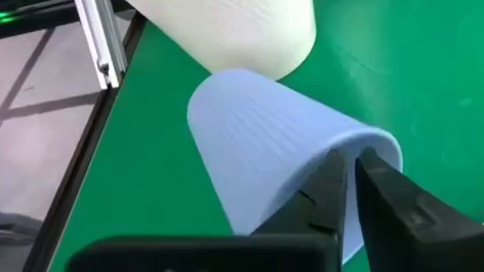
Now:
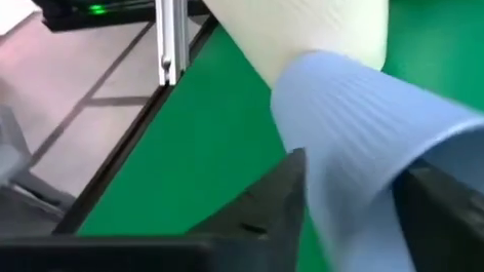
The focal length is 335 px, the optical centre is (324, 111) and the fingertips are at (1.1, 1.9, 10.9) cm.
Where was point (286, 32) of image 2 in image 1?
[221, 29]
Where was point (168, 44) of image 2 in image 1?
[101, 45]
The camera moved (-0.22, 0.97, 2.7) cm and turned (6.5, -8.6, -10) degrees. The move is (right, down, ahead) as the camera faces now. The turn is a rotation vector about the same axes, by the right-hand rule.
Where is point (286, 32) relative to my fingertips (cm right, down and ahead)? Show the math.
Same point in image 1: (221, 29)
Lens distortion: small
Without the rotation = (221, 29) rotated by (-6.5, 8.6, 10) degrees = (287, 59)
Disparity in y = 59 - 32 = 27 px
Pixels from centre = 59 - 111 = -52 px
Depth = (focal length * move down - pixels from centre * move ahead) / disparity = (335 * 0.97 - (-52) * 2.7) / 27 = (324.95 - (-140.4)) / 27 = 465.35 / 27 = 17.2 cm
Right of the camera = (x - centre x) * depth / focal length = (286 - 324) * 17.2 / 335 = -2.0 cm
Down from the camera = (y - centre y) * depth / focal length = (32 - 111) * 17.2 / 335 = -4.1 cm
From the fingertips = (right, down, depth) - fingertips = (-2.0, -4.1, 17.2) - (1.1, 1.9, 10.9) = (-3.1, -6.0, 6.3) cm
Between the fingers? no
